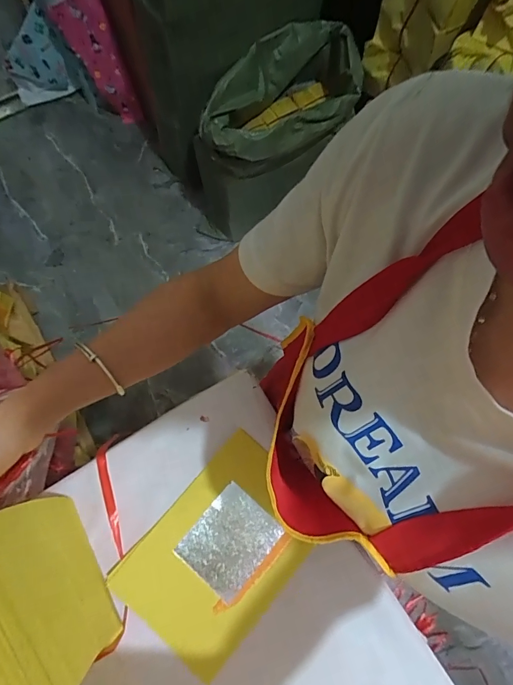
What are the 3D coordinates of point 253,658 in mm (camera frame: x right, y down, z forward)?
(-3, 349, 428)

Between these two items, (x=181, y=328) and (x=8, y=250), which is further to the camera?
(x=8, y=250)

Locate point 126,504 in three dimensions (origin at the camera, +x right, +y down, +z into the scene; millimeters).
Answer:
(-160, 199, 479)

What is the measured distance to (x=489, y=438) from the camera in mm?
186

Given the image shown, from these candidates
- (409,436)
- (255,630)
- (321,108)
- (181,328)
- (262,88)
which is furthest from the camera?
(262,88)

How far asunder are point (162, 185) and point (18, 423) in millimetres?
1584

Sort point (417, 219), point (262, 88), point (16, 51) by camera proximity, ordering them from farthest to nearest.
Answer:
point (16, 51), point (262, 88), point (417, 219)

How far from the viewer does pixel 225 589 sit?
454 millimetres

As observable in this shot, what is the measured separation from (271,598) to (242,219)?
52.42 inches

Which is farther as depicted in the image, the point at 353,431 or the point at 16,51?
the point at 16,51

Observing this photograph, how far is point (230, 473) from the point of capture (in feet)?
1.59

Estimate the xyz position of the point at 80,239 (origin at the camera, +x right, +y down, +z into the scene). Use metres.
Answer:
(-0.729, -0.429, 1.612)

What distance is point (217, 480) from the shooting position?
0.48 meters

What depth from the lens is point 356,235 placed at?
22.6 centimetres

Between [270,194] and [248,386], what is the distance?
3.752ft

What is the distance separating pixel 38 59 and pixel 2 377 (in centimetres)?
147.4

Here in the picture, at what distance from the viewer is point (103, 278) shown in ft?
5.08

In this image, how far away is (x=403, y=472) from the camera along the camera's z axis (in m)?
0.23

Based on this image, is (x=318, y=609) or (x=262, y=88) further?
(x=262, y=88)

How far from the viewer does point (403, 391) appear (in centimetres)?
21.3

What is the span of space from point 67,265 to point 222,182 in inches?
28.35

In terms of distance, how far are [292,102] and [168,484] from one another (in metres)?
1.42

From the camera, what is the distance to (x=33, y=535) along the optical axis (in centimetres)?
37.8
